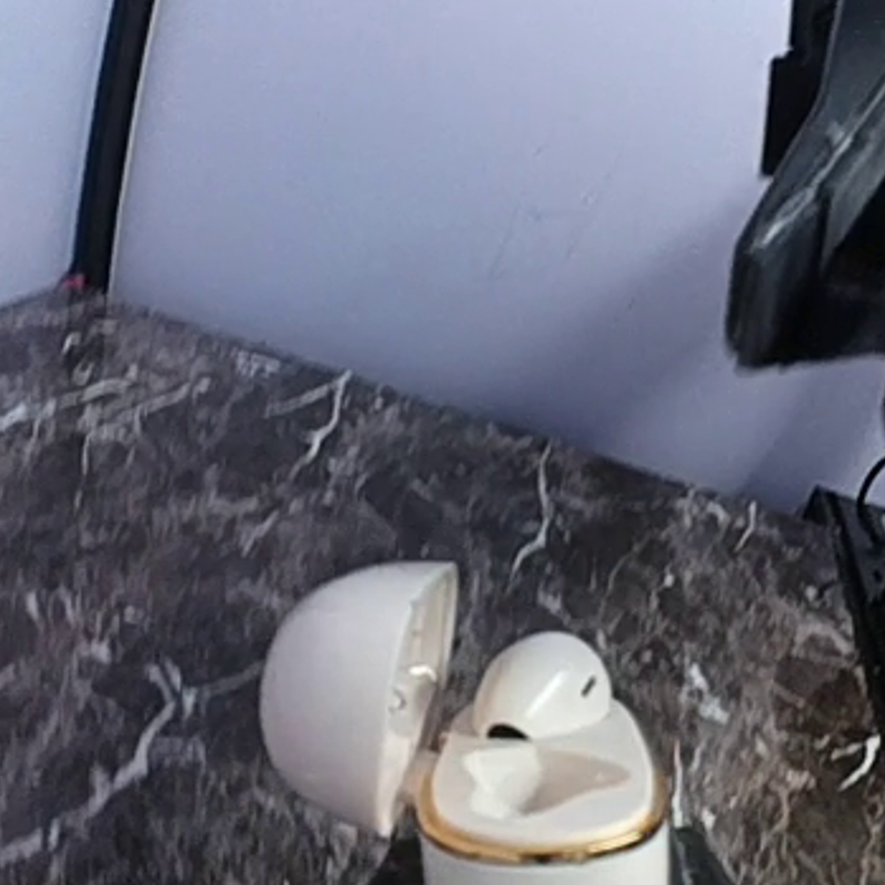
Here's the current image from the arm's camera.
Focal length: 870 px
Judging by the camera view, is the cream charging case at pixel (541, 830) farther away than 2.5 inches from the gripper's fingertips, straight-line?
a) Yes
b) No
b
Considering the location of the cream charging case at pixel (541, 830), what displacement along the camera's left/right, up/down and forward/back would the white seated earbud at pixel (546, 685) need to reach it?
left: 0.0 inches; down: 0.2 inches; back: 0.8 inches
